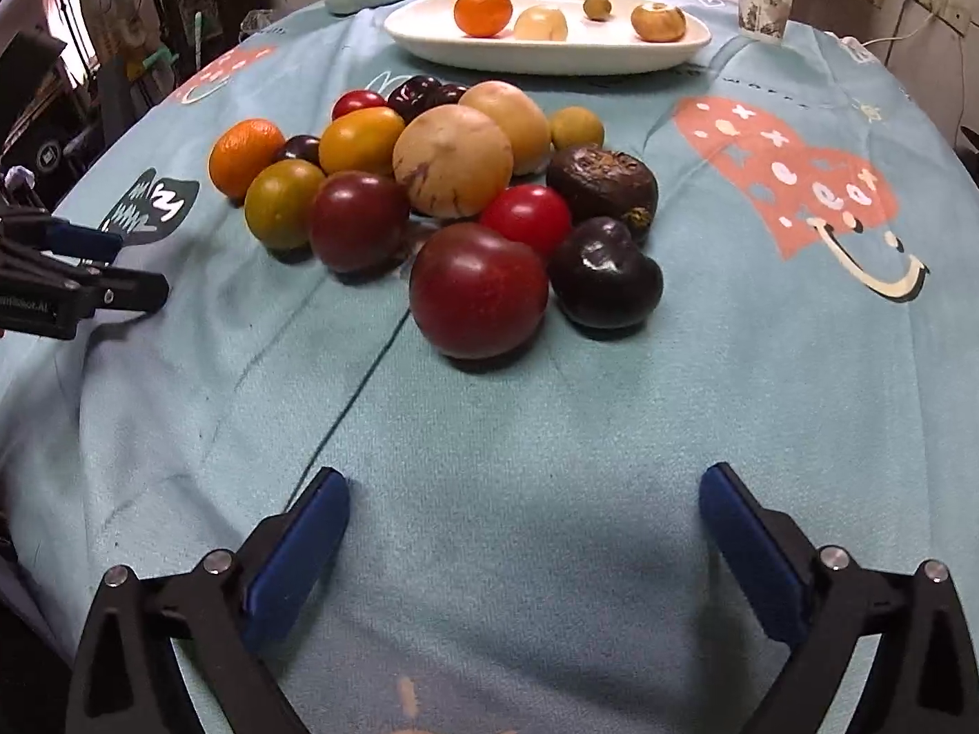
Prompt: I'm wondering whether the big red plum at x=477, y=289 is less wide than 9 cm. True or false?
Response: True

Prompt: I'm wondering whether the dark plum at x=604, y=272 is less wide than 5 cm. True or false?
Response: True

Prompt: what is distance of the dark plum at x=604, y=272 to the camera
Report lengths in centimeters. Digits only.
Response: 12.0

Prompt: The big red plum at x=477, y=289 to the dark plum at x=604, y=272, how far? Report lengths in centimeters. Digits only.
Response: 3.8

